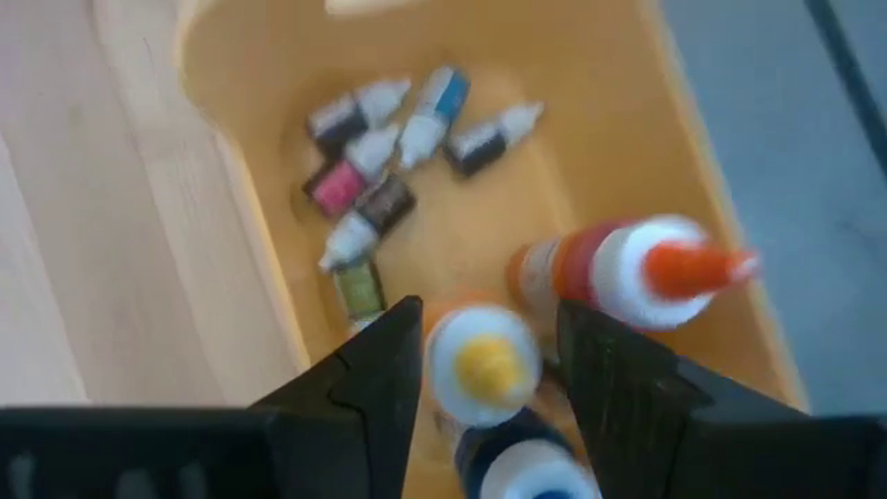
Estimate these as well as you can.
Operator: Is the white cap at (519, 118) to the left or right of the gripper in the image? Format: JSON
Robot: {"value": "right"}
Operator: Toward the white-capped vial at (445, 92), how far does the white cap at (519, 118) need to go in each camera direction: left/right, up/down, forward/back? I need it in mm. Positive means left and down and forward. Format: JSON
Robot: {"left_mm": 33, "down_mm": -10, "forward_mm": -5}
